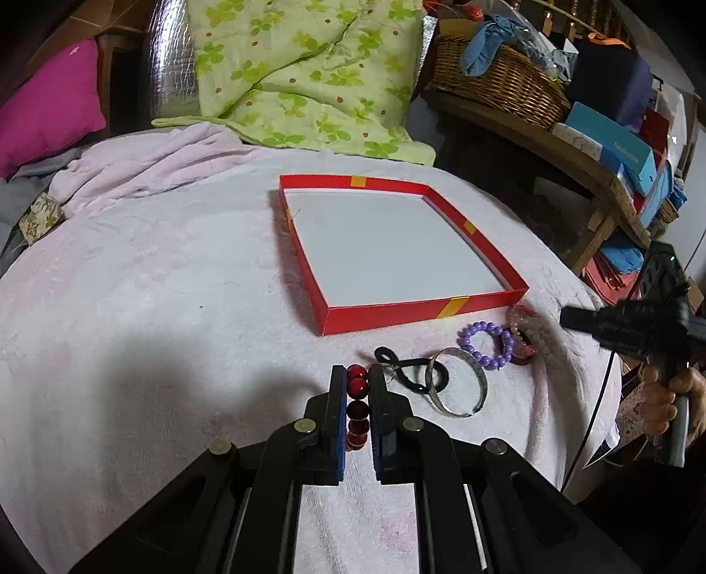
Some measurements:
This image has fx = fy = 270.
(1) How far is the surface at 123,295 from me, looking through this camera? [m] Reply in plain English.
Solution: Its depth is about 0.194 meters.
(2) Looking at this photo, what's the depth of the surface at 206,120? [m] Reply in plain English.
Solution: Roughly 0.477 meters from the viewpoint.
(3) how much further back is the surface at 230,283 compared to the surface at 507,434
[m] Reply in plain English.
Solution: That's about 0.055 meters.
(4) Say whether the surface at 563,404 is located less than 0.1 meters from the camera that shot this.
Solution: no
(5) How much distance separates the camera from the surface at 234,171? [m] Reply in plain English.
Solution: Approximately 0.440 meters.
